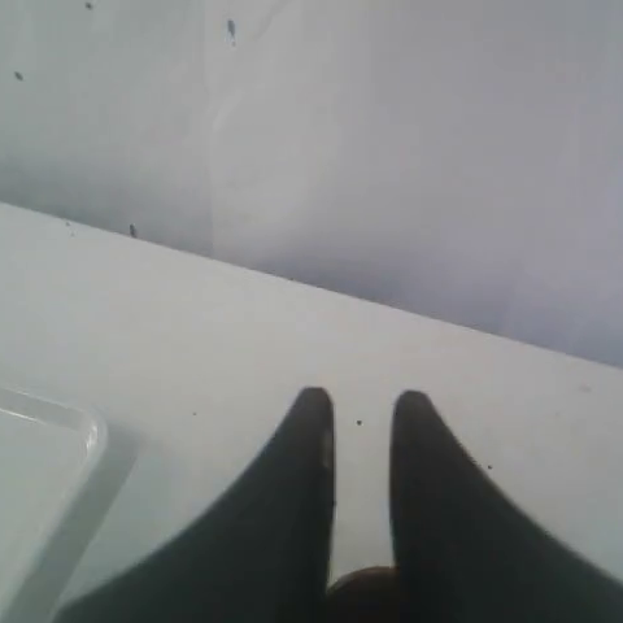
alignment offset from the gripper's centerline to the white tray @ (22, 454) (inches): left by 7.4, down by 5.7
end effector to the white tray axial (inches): 8.2
